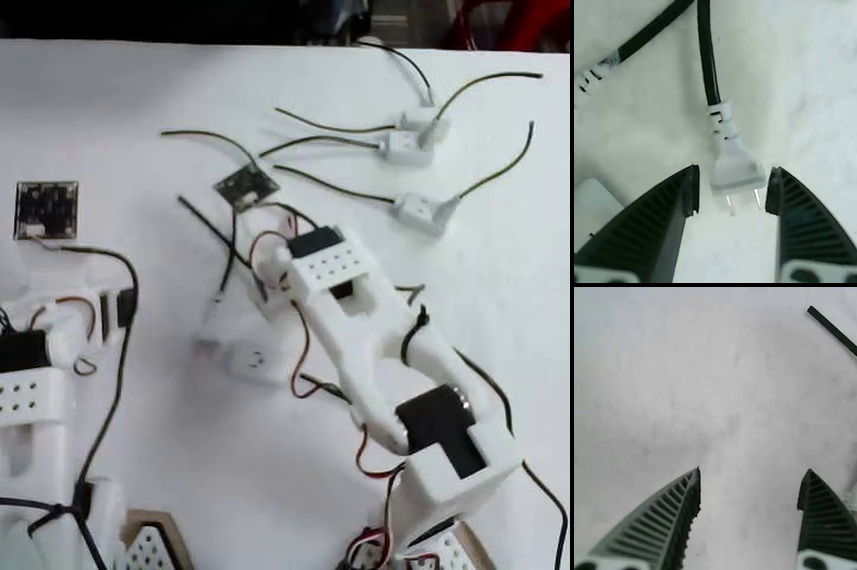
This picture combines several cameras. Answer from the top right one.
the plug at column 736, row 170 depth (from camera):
14 centimetres
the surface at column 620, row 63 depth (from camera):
13 centimetres
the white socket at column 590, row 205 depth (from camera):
13 centimetres
